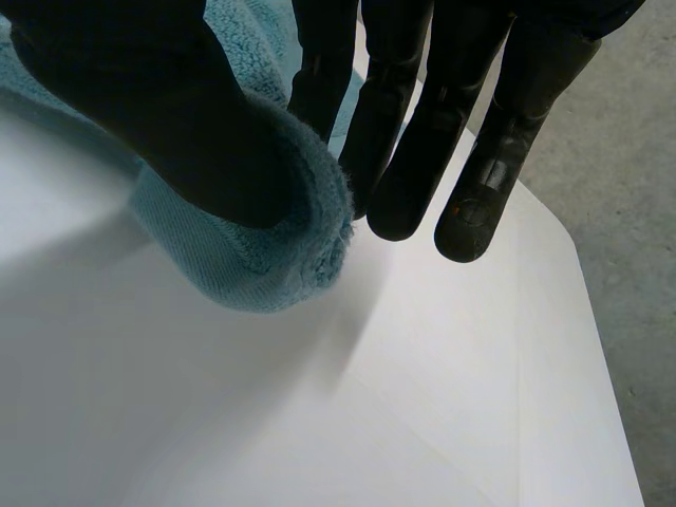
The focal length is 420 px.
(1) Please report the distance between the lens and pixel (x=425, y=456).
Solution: The range from the camera to pixel (x=425, y=456) is 17.1 cm.
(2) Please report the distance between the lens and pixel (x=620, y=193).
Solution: The range from the camera to pixel (x=620, y=193) is 59.4 cm.
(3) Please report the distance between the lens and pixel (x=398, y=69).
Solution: The range from the camera to pixel (x=398, y=69) is 13.2 cm.
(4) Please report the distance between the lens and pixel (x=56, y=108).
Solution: The range from the camera to pixel (x=56, y=108) is 15.4 cm.
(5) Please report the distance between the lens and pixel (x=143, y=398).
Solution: The range from the camera to pixel (x=143, y=398) is 11.8 cm.
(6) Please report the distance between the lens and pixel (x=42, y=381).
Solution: The range from the camera to pixel (x=42, y=381) is 10.6 cm.
